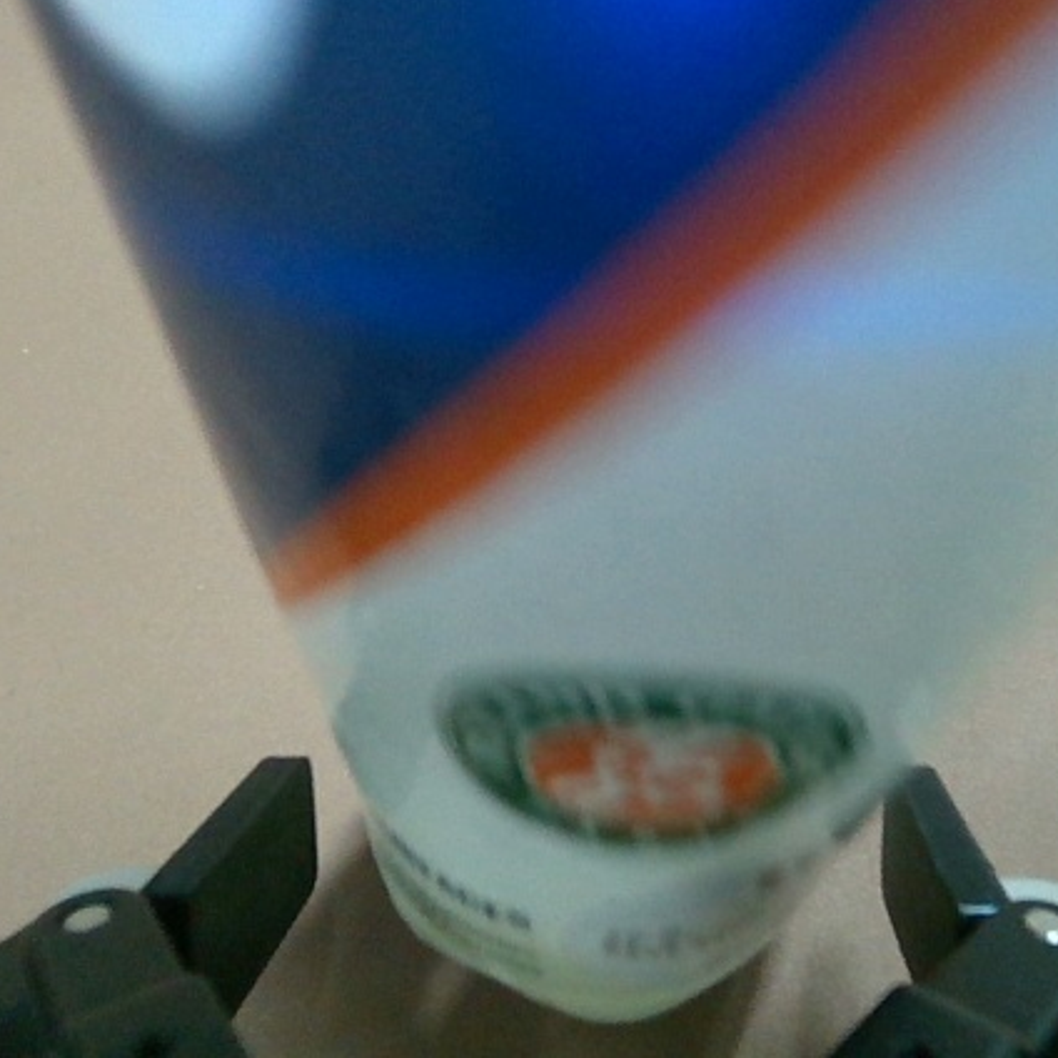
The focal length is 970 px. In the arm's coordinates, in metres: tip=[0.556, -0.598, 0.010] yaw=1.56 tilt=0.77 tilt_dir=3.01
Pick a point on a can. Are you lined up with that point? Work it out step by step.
Can: pixel (682, 360)
Spot straight below the gripper: (603, 835)
Error right in the picture ≈ 0.003 m
Error up in the picture ≈ 0.018 m
Picture right, in the arm's axes = (cos(yaw), sin(yaw)) = (cos(1.56), sin(1.56)) = (0.011, 1.000)
Picture up, in the arm's axes = (-sin(yaw), cos(yaw)) = (-1.000, 0.011)
Move = error right · picture right + error up · picture up = 0.003 · (0.011, 1.000) + 0.018 · (-1.000, 0.011) = (-0.018, 0.003) m
Goal = tip + move = (0.556, -0.598) + (-0.018, 0.003) = (0.538, -0.595) m
Distance to move = √((-0.018)² + 0.003²) = 0.018 m
Lined up (within 0.02 m)? 0.018 < 0.02, so yes
